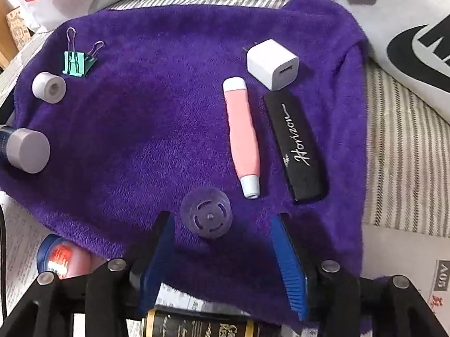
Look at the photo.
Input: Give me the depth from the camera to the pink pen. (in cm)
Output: 14.8 centimetres
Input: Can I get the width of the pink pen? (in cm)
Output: 1.6 centimetres
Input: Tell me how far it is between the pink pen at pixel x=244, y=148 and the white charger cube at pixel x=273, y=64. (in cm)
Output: 6.3 centimetres
